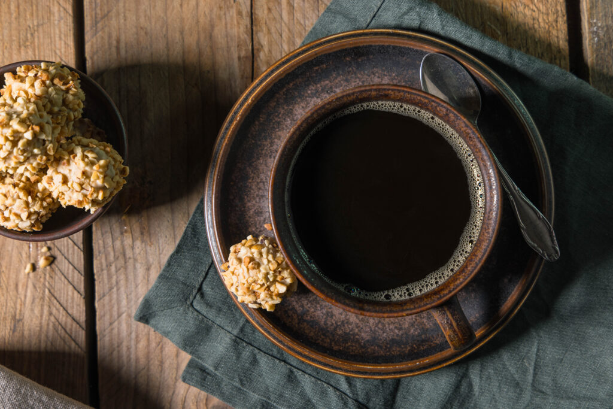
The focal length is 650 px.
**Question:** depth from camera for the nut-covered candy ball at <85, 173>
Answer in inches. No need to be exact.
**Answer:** 11

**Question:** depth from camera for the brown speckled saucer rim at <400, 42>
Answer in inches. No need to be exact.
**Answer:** 11

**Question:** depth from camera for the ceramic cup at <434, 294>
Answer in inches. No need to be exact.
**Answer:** 10

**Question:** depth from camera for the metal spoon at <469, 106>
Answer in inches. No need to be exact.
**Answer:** 12

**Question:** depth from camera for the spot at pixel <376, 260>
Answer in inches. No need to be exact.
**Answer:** 11

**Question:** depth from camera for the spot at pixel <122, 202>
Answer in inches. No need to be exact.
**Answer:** 13

